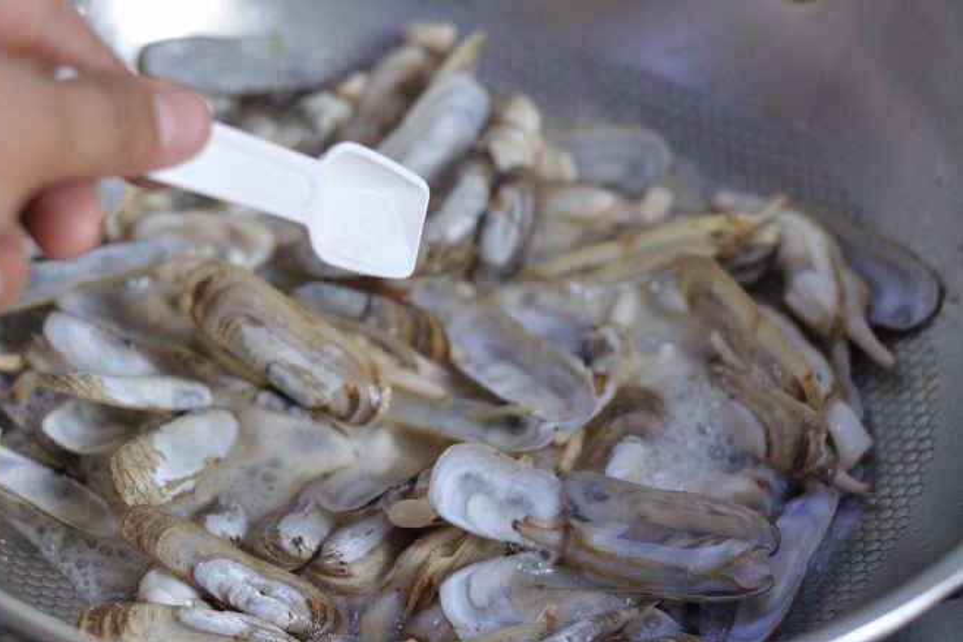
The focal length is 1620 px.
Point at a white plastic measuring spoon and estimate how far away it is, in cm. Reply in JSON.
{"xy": [317, 197], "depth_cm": 29.0}
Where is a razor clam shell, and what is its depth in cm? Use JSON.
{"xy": [652, 557], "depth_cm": 30.3}
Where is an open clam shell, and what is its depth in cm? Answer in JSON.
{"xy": [25, 481], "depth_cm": 33.0}
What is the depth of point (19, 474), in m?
0.331
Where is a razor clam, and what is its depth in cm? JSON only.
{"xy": [607, 526], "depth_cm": 30.7}
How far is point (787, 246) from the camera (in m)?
0.385
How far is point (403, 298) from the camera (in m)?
0.371
